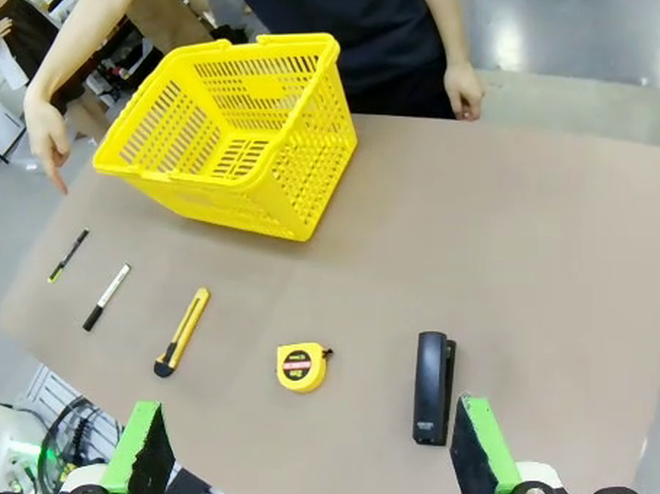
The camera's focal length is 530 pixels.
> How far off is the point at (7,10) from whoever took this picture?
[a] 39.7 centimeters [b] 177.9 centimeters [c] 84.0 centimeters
b
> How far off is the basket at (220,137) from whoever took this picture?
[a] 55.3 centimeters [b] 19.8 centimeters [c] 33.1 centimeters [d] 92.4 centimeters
d
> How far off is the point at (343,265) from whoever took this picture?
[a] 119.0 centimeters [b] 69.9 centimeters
b
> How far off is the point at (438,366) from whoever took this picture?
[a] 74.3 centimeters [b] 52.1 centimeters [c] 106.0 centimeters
b
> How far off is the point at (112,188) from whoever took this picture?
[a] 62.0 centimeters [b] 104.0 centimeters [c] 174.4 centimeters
b
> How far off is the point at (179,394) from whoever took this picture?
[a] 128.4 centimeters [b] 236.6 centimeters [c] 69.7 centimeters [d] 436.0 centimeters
c
